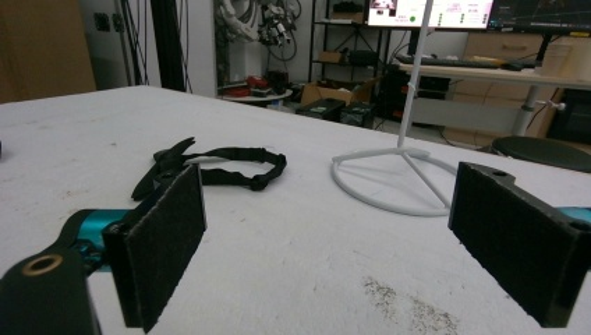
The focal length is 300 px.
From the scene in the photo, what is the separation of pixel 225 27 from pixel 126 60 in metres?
1.082

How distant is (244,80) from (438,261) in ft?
10.356

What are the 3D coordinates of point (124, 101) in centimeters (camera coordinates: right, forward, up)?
(-31.0, 54.6, 11.8)

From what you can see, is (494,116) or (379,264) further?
(494,116)

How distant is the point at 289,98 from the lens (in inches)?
132.84

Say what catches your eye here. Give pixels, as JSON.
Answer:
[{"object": "black bow tie", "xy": [225, 176]}, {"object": "white wire rack", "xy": [397, 179]}]

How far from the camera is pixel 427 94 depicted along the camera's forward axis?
2.504 metres

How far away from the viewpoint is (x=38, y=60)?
61.12 inches

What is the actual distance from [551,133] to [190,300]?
8.570 ft

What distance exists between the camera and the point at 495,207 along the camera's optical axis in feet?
0.261

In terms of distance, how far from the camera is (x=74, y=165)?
0.980ft

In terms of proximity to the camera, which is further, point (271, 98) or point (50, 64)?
point (271, 98)

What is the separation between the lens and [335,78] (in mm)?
3305

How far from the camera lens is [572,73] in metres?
1.158

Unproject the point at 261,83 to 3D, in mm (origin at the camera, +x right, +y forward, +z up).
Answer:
(-345, 3029, 834)

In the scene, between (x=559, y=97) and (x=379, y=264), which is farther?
(x=559, y=97)

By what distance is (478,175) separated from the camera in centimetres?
8.7

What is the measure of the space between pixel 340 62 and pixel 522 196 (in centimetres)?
317.7
